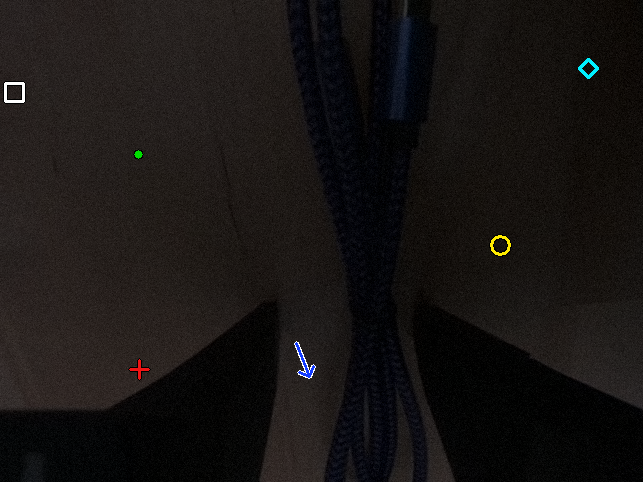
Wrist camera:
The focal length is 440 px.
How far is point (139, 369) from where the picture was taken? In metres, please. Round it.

0.10 metres

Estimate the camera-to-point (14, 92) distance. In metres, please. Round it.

0.07 metres

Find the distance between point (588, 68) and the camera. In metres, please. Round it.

0.07 metres

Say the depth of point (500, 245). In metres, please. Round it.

0.09 metres

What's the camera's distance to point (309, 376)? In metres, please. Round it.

0.10 metres

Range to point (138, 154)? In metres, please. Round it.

0.08 metres

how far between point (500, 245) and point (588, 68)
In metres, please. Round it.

0.03 metres

